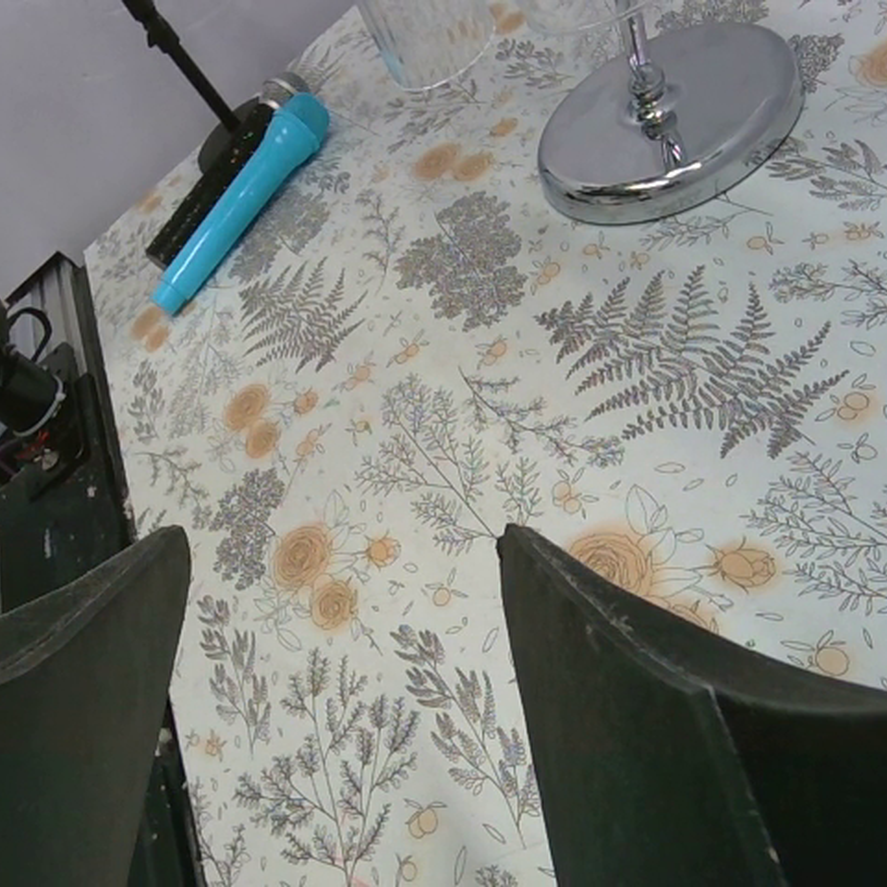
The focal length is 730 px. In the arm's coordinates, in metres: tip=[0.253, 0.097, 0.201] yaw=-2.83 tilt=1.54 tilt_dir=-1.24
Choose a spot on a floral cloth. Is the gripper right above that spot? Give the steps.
Floral cloth: at (425, 361)
Going straight down, the gripper lands at: (601, 763)
Offset right in the picture: about -0.057 m
Offset up in the picture: about 0.241 m
Picture right, in the arm's axes = (cos(yaw), sin(yaw)) = (cos(-2.83), sin(-2.83)) = (-0.952, -0.307)
Picture up, in the arm's axes = (-sin(yaw), cos(yaw)) = (0.307, -0.952)
Move = offset right * picture right + offset up * picture up = -0.057 * (-0.952, -0.307) + 0.241 * (0.307, -0.952) = (0.128, -0.212) m
Target = tip + move = (0.253, 0.097) + (0.128, -0.212) = (0.381, -0.115) m
Length of the move = sqrt(0.128^2 + (-0.212)^2) = 0.248 m
Lined up (within 0.02 m)? 0.248 >= 0.02, so no
